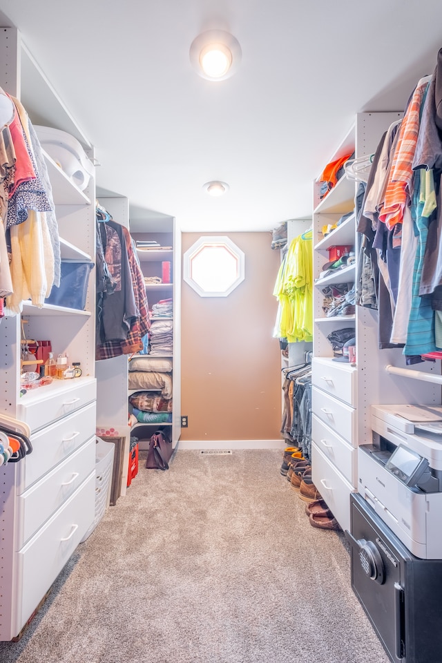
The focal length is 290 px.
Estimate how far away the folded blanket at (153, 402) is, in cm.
250.3
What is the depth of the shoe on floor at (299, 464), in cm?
213.9
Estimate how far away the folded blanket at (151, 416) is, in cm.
250.2
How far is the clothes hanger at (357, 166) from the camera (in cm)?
133.3
